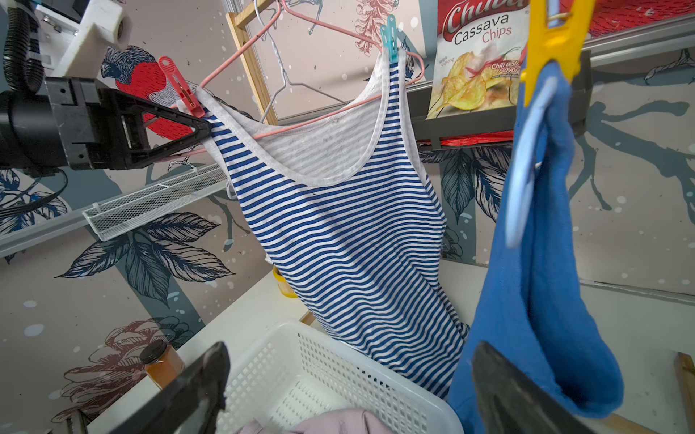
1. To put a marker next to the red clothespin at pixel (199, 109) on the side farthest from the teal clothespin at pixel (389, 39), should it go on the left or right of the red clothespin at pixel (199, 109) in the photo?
left
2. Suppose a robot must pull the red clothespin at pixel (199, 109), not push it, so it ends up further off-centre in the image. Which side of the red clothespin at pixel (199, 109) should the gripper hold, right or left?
left
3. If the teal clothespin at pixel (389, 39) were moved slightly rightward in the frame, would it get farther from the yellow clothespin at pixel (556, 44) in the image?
no
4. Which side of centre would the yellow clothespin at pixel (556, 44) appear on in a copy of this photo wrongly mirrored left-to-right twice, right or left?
right
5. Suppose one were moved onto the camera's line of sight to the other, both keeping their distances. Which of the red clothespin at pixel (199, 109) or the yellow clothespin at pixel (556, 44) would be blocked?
the red clothespin
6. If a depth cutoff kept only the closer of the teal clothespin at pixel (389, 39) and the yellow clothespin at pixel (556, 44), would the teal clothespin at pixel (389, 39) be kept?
no
